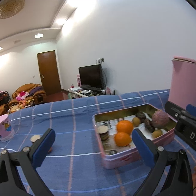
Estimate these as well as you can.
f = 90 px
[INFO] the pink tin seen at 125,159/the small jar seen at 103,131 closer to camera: the pink tin
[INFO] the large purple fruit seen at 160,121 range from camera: 0.18 metres
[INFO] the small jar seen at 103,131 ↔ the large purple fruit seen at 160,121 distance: 0.14 metres
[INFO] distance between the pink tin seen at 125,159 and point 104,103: 0.21 metres
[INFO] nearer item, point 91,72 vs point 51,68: point 91,72
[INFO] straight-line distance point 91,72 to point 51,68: 3.03 metres
